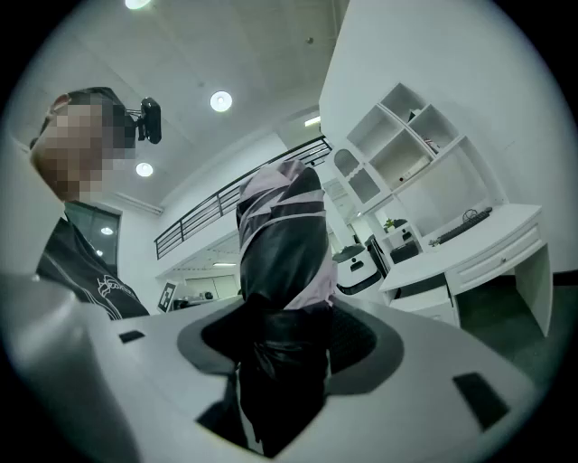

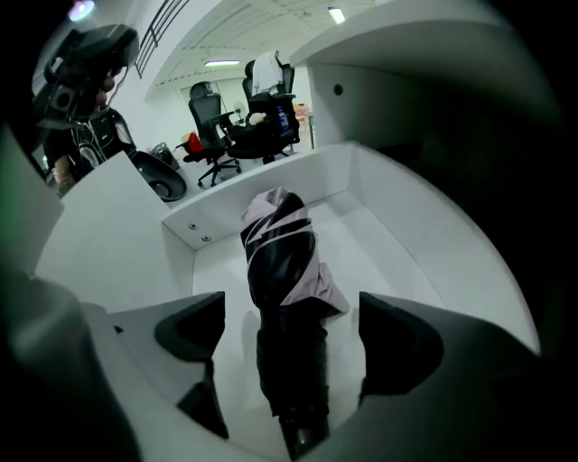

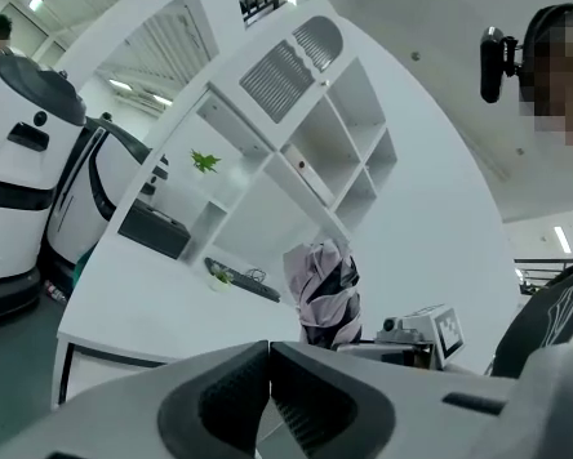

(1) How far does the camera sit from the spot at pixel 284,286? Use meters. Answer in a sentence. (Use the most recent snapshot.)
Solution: Measured from the camera, the spot at pixel 284,286 is 1.16 m away.
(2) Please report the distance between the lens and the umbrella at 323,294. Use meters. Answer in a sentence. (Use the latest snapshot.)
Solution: The depth of the umbrella at 323,294 is 0.18 m.
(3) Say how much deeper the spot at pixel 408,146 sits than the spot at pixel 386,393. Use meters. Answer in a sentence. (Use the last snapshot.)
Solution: The difference in camera distance, the spot at pixel 408,146 minus the spot at pixel 386,393, is 1.29 m.
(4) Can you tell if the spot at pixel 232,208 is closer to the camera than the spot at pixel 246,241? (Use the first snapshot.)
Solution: no
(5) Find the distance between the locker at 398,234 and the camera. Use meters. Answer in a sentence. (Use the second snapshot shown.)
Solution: From the lens, the locker at 398,234 is about 0.14 m away.
